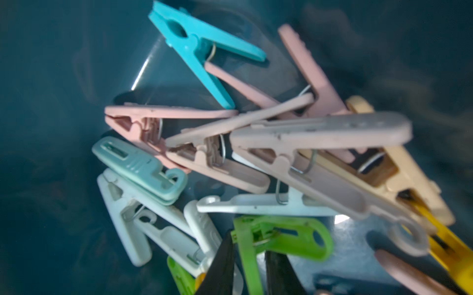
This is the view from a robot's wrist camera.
### Pushing it toward the image centre, which direction does the pink clothespin at x=135, y=120 go: right or left?
right

### Would nudging the camera rightward bring the pink clothespin at x=135, y=120 closer to the middle of the view?
no

